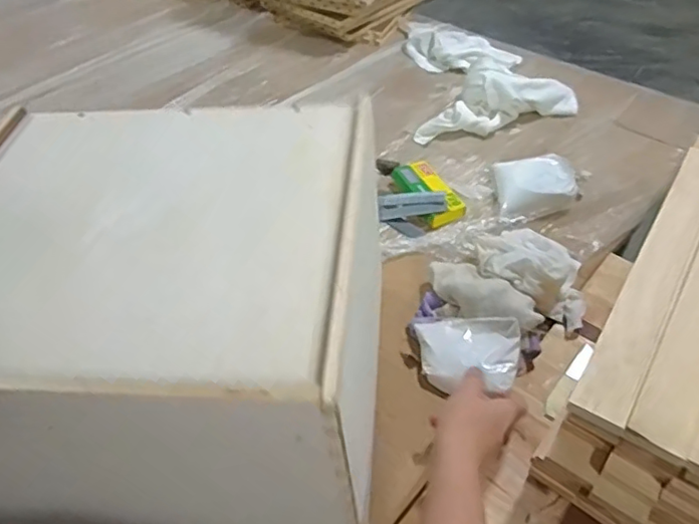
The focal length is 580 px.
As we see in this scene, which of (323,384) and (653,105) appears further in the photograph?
(653,105)

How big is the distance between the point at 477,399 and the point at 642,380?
5.85 inches

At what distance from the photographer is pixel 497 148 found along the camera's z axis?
0.965 meters

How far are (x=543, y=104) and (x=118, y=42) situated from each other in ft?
3.118

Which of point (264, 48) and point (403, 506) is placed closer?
point (403, 506)

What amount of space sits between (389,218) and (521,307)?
0.828ft

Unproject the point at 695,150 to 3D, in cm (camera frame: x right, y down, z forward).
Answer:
(37.4, -12.3, 64.1)

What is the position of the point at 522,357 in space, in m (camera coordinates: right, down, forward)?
(0.197, 0.107, 0.680)

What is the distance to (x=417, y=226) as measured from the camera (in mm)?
845

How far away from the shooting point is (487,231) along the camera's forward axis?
82.8cm

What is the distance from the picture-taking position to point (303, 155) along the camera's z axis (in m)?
0.531

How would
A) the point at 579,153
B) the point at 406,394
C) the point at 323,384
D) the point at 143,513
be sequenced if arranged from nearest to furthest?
the point at 323,384, the point at 143,513, the point at 406,394, the point at 579,153

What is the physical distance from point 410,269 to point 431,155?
0.260 meters

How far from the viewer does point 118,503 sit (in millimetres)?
550

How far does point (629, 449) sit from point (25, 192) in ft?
1.842

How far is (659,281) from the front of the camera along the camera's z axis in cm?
52.4

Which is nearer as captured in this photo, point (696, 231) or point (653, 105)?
point (696, 231)

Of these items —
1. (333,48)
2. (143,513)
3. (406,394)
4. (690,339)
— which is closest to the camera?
(690,339)

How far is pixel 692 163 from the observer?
2.048ft

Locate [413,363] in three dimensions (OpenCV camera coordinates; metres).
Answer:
(0.075, 0.119, 0.703)

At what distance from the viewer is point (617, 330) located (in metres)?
0.494

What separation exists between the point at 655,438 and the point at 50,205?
52.0cm

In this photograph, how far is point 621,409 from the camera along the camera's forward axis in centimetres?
44.6
